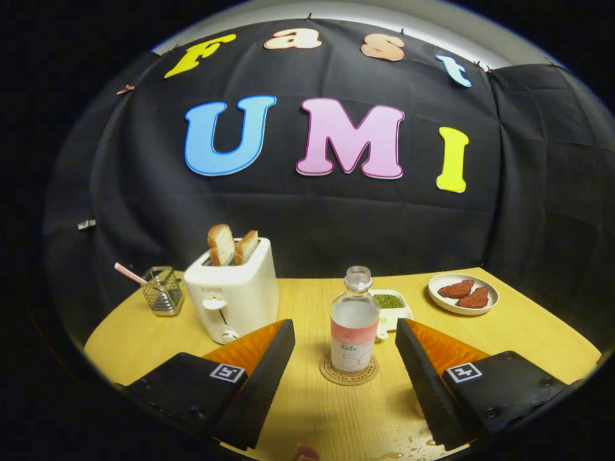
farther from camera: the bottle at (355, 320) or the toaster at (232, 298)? toaster
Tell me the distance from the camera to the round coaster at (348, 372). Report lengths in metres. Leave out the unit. 0.230
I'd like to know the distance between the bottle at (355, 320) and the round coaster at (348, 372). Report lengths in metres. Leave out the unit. 0.126
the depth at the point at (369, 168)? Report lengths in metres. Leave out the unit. 0.637
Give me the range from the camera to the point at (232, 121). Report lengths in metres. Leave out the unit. 0.576
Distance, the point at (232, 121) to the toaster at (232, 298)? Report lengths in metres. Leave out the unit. 0.618
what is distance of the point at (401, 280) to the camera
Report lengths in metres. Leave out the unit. 0.553
